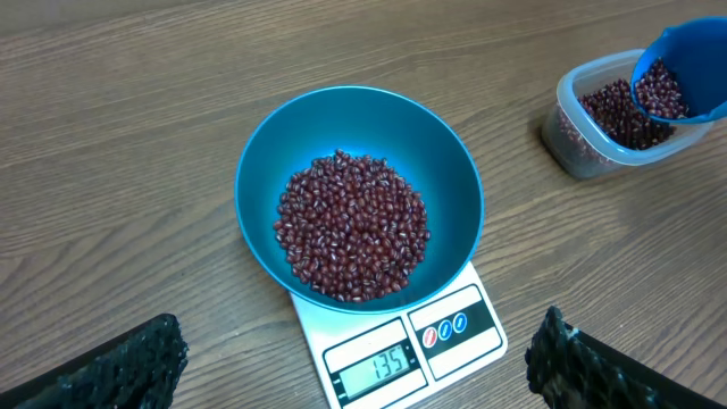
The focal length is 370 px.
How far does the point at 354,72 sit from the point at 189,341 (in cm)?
31.9

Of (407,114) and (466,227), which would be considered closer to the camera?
(466,227)

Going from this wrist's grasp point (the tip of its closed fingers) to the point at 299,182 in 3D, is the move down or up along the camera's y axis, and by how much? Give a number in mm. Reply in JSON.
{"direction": "up", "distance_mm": 52}

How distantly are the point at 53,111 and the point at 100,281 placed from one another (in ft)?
0.590

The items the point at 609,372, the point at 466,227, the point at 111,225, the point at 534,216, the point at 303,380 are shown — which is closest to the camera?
the point at 609,372

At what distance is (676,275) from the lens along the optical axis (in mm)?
372

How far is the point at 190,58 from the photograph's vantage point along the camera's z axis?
39.6 centimetres

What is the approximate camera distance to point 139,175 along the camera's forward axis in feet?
1.090

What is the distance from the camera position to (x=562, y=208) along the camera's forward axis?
1.267ft

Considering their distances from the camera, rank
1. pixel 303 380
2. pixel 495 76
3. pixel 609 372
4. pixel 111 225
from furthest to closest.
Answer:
pixel 495 76, pixel 111 225, pixel 303 380, pixel 609 372

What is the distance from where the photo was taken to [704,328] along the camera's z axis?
0.352 metres

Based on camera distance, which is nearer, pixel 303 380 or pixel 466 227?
pixel 466 227

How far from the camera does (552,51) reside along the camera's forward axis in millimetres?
491

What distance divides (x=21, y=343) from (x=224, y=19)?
365 mm

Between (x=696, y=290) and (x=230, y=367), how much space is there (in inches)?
17.65

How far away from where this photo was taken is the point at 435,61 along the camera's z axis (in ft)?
1.476

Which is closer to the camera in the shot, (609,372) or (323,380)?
(609,372)

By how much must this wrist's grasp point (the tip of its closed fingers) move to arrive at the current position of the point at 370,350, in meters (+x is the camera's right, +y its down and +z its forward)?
(0.005, 0.077, 0.186)

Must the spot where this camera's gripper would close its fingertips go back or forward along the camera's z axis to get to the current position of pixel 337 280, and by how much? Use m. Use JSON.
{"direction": "forward", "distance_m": 0.169}

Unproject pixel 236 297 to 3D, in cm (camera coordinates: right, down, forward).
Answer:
(-10.5, 7.5, 30.1)

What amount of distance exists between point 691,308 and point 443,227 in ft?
0.925

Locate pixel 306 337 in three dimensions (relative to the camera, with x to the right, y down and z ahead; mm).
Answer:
(-45, 100, 278)

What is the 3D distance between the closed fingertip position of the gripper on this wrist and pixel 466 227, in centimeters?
18.2

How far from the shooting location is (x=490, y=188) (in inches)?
15.11

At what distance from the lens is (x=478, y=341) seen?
300 mm

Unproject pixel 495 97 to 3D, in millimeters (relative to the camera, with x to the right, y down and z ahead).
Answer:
(156, -129, 440)

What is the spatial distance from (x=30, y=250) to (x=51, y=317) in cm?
6.1
